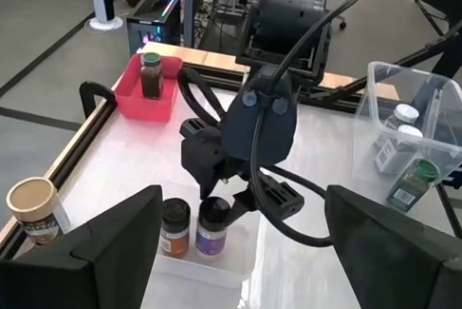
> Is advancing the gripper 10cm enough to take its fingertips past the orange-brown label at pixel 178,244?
nope
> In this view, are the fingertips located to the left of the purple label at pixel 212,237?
nope
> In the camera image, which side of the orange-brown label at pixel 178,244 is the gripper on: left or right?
right
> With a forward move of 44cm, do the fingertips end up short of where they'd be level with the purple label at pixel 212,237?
nope
